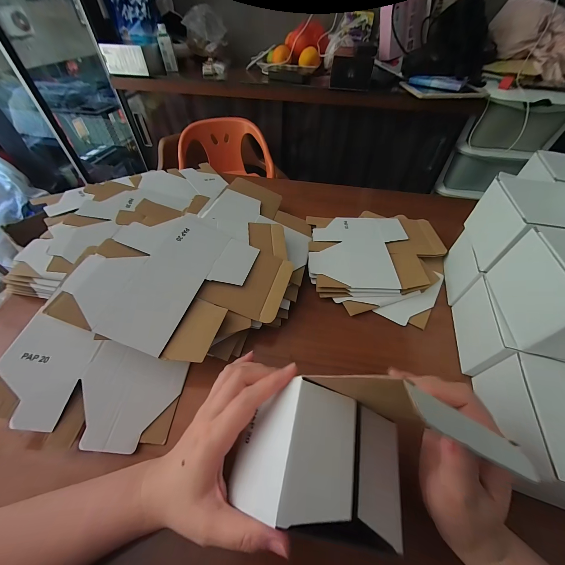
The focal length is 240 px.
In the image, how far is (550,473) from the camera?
0.20 m

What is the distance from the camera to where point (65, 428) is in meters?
0.26

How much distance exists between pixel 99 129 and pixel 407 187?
2422 mm

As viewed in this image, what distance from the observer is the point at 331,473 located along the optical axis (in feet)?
0.55

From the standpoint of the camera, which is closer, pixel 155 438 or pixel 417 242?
pixel 155 438

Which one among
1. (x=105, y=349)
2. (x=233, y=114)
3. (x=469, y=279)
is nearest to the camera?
(x=105, y=349)

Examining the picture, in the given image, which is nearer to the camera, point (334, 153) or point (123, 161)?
point (334, 153)

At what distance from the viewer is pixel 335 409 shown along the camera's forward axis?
0.635ft

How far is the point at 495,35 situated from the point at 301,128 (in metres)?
0.73

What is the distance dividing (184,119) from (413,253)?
3.658ft

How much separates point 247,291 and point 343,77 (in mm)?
912

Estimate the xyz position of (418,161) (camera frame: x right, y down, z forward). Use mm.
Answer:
(585, -522, 1050)

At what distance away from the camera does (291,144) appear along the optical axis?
1080 mm

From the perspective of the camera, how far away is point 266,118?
100.0 centimetres

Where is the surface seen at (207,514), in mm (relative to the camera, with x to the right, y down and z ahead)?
(-54, 168, 177)

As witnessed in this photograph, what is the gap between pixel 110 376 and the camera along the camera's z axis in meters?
0.30

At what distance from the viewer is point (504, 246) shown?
309 millimetres

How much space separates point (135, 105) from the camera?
41.35 inches

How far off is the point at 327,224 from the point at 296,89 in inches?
29.70

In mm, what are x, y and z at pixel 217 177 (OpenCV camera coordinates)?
(-166, -268, 624)

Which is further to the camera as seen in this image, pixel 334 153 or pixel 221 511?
pixel 334 153

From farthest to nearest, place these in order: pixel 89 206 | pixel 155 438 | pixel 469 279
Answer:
pixel 89 206 > pixel 469 279 > pixel 155 438

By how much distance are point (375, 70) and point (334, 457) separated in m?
1.30
